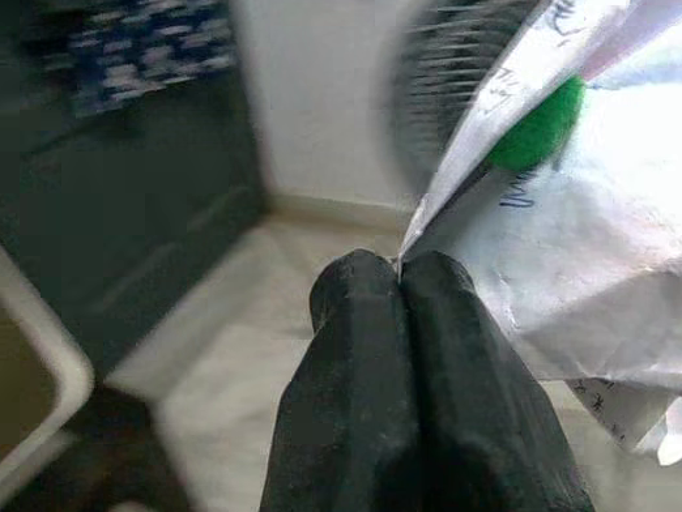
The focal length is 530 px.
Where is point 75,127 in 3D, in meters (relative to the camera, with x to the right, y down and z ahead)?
(-0.481, -0.233, 0.969)

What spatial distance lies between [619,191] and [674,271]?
17 mm

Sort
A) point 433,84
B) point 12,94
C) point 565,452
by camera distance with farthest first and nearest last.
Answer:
point 12,94 > point 433,84 > point 565,452

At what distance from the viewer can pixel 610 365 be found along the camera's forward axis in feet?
0.302

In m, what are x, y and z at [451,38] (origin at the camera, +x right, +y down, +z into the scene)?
(0.090, -0.178, 0.431)

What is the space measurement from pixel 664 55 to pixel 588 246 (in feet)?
0.128

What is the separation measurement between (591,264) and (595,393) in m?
0.029

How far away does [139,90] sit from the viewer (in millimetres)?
997

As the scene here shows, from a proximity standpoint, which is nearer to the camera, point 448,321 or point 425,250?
point 448,321

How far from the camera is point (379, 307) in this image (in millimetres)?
72

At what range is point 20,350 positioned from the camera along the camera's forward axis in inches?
15.64

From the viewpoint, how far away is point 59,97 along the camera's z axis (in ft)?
3.068

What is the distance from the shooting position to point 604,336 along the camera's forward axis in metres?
0.092

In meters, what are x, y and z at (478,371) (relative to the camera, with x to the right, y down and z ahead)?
(0.016, 0.014, 0.062)

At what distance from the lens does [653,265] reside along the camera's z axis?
86mm

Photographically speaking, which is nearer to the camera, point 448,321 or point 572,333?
point 448,321

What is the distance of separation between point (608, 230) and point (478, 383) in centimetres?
4.9

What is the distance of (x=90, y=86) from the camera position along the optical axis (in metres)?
0.924

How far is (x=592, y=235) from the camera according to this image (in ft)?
0.310

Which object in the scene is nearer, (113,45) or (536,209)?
(536,209)

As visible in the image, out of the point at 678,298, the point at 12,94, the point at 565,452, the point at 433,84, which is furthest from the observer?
the point at 12,94

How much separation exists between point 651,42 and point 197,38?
43.83 inches

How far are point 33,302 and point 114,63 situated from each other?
674 mm
